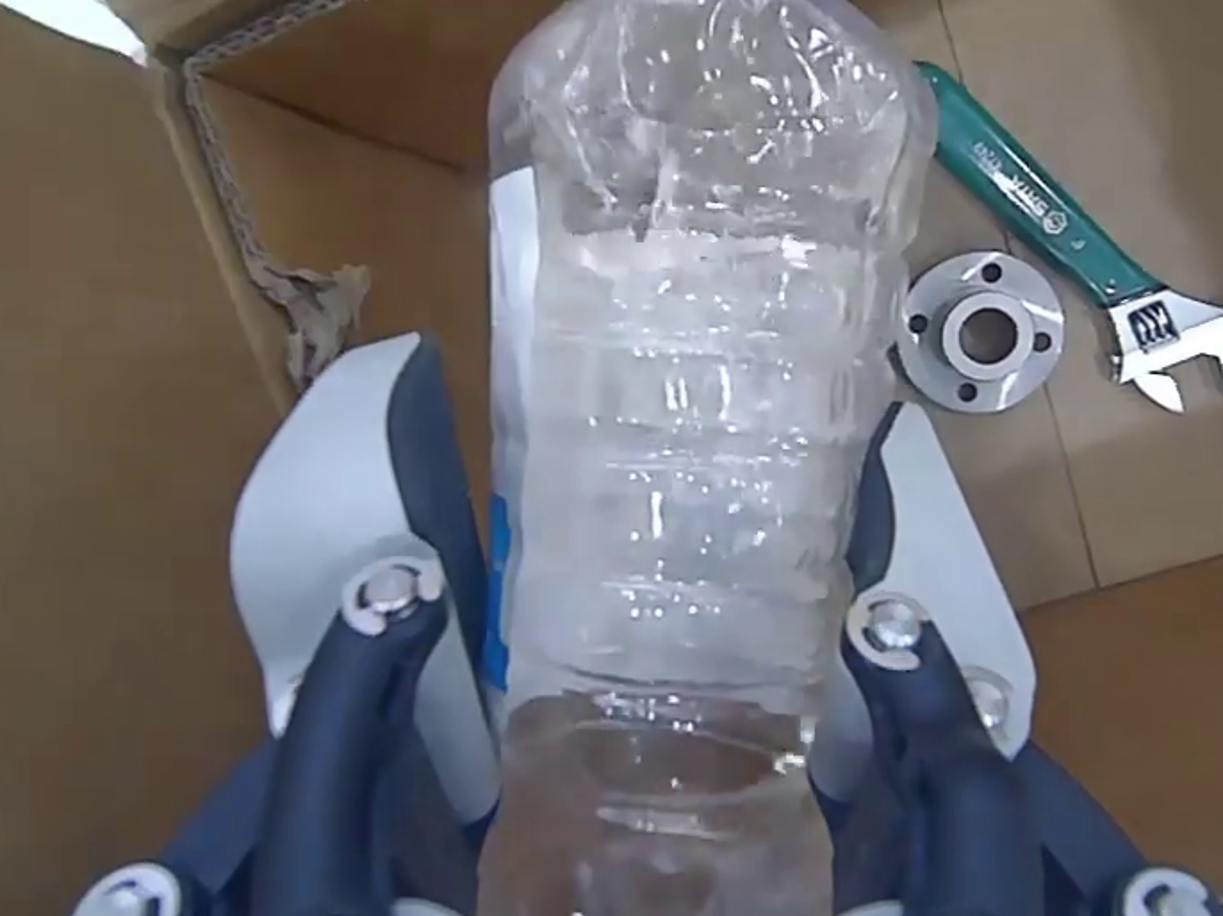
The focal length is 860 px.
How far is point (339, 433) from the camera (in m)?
0.10
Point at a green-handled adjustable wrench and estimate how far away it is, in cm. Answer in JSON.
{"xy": [1157, 325], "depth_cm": 28.3}
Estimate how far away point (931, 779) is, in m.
0.08
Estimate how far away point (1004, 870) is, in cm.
7.2
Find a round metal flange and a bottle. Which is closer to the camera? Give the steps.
Round metal flange: at (983, 332), depth ≈ 29.8 cm
Bottle: at (714, 141), depth ≈ 10.9 cm
Compare the depths: 10.9 < 29.8
Closer: bottle
